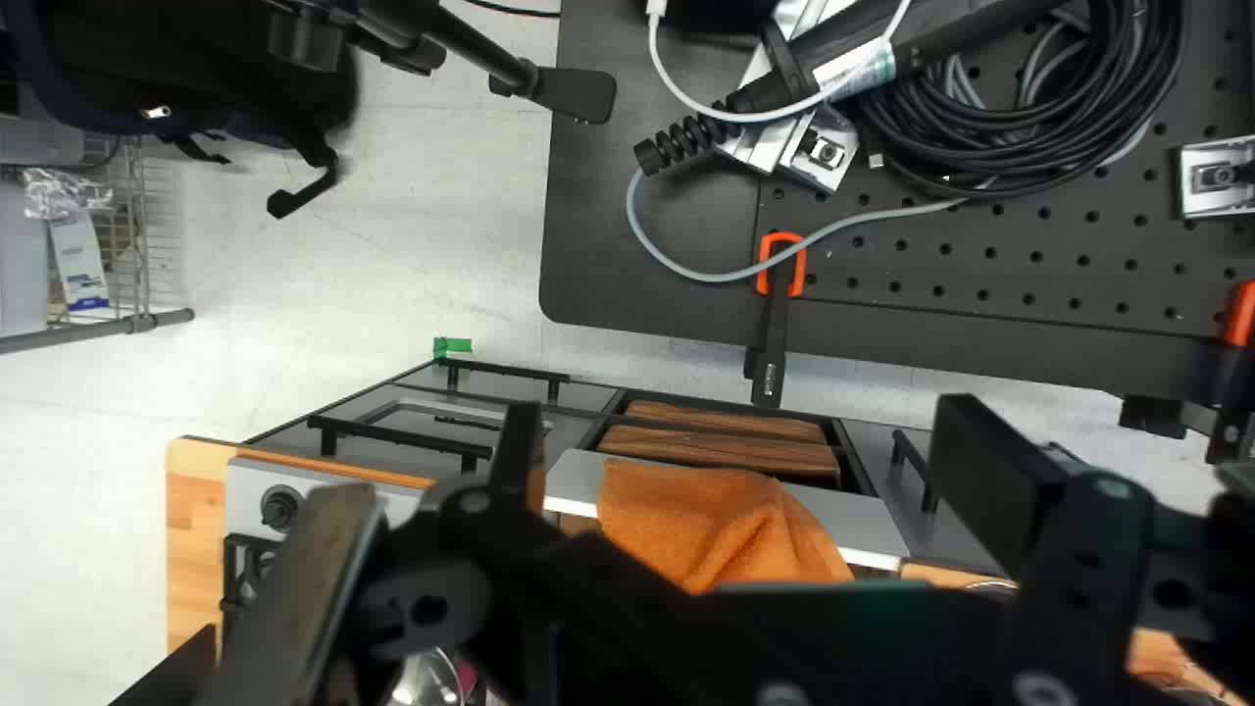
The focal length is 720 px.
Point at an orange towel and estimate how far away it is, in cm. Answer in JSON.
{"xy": [712, 523], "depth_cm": 68.8}
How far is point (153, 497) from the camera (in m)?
1.441
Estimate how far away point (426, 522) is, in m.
0.112
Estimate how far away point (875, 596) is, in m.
0.094
